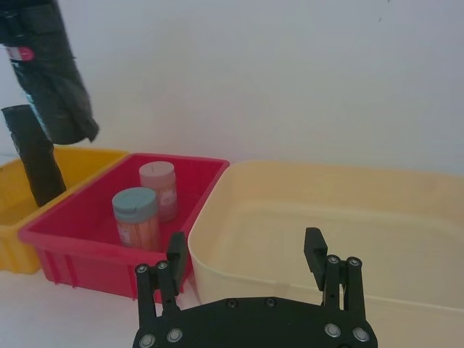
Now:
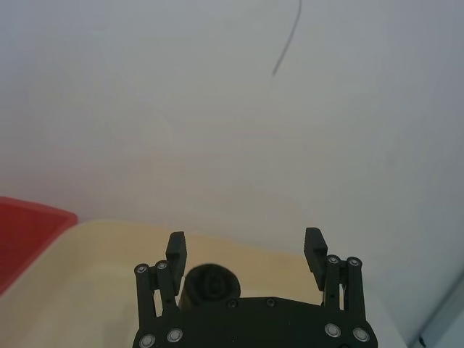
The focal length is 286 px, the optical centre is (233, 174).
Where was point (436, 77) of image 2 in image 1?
out of view
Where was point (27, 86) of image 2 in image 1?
[186, 83]
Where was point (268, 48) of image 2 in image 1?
out of view
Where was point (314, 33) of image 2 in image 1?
out of view
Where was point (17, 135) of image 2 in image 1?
[179, 125]
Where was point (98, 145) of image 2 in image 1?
[240, 121]
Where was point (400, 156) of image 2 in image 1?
out of view
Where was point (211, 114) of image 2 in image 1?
[337, 73]
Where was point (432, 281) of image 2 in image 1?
out of view
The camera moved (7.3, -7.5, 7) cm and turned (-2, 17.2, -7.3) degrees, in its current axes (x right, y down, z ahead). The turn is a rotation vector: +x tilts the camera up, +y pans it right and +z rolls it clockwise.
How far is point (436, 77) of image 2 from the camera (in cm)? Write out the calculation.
Match in image 1: out of view, so can't triangulate
Estimated depth ≈ 34.5 cm
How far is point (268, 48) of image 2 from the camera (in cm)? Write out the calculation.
Match in image 1: out of view, so can't triangulate
Estimated depth ≈ 34.2 cm
